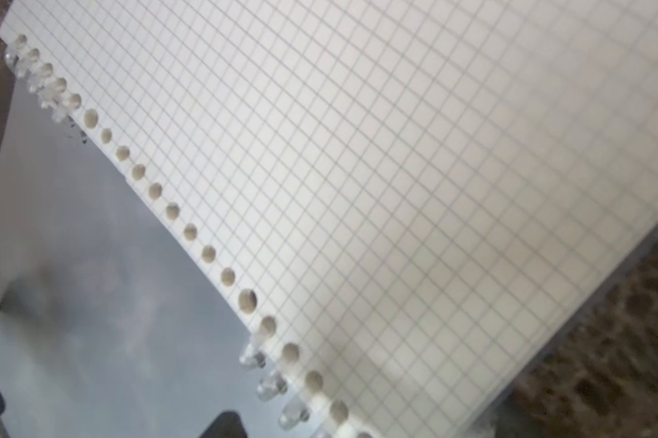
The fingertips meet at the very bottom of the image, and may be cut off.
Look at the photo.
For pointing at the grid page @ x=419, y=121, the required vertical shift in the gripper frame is up.
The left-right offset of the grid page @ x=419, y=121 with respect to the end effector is 12 millimetres to the right.
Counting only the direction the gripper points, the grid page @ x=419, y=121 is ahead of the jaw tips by 35 millimetres.
